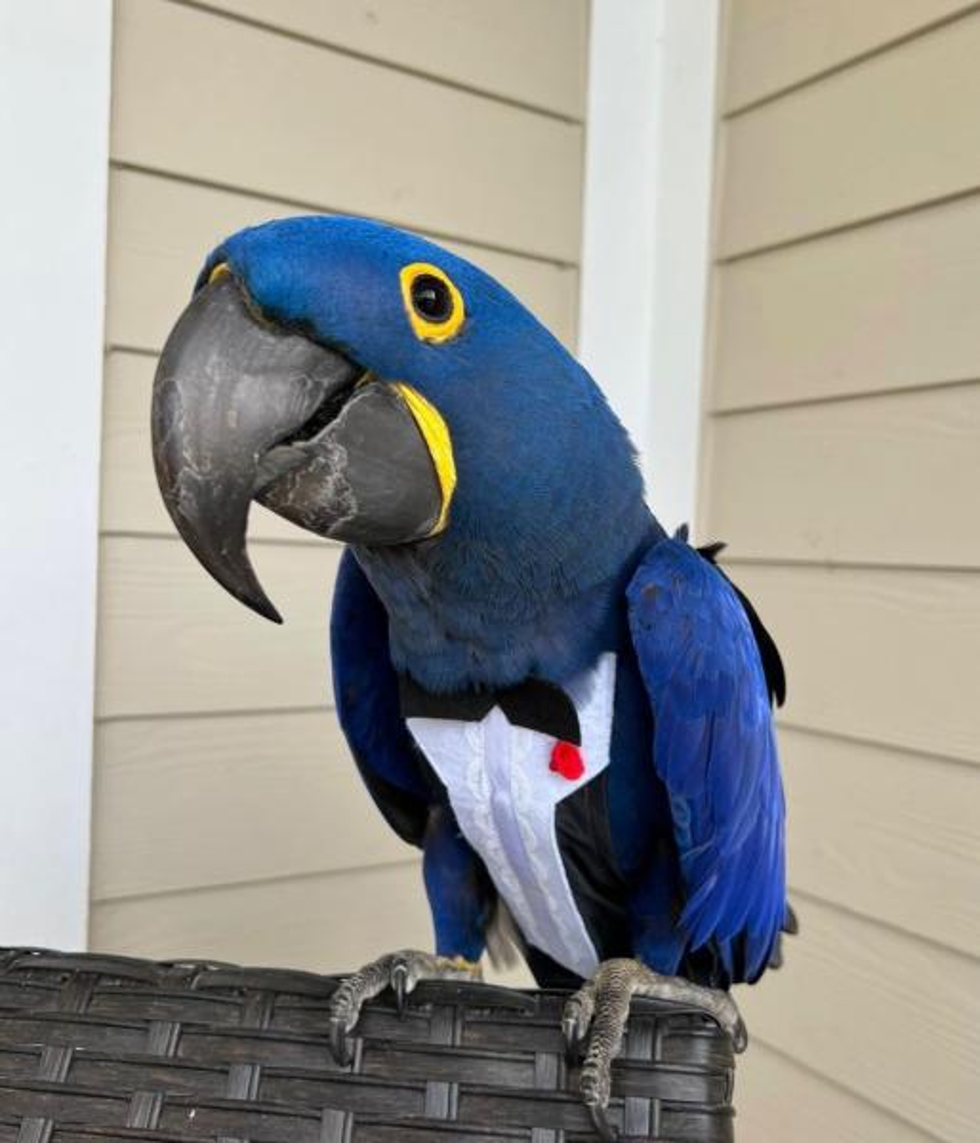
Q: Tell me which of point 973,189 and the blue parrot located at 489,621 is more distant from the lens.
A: point 973,189
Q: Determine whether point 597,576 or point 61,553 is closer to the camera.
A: point 597,576
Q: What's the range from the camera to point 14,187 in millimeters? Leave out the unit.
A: 572
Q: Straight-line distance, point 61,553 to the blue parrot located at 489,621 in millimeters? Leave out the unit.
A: 225
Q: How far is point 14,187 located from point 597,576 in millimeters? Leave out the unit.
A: 296
